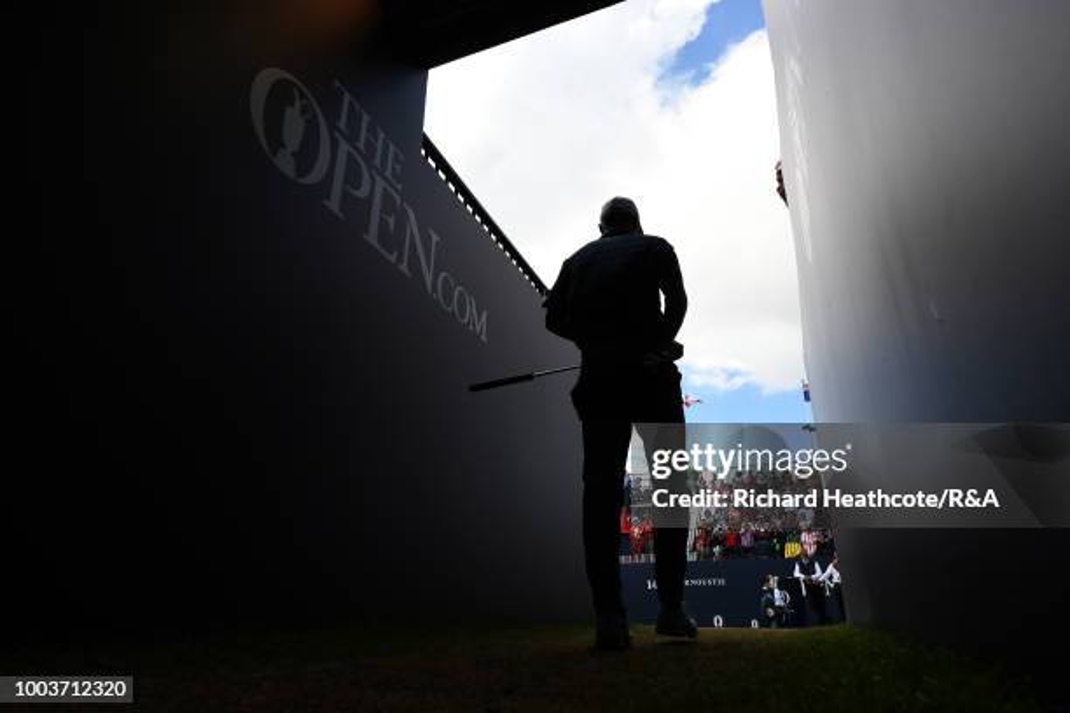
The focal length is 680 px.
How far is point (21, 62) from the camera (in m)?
2.725
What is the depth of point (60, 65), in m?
2.859
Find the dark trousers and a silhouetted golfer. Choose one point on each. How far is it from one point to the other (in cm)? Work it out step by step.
Dark trousers: pixel (609, 467), depth: about 265.2 cm
Silhouetted golfer: pixel (623, 397), depth: about 269.6 cm
Offset across the image: about 27.8 cm
Depth offset = 269.6 - 265.2 = 4.4 cm
Distance = sqrt(offset across the image^2 + depth offset^2) = sqrt(27.8^2 + 4.4^2) = 28.1 cm
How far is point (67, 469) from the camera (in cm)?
271.2
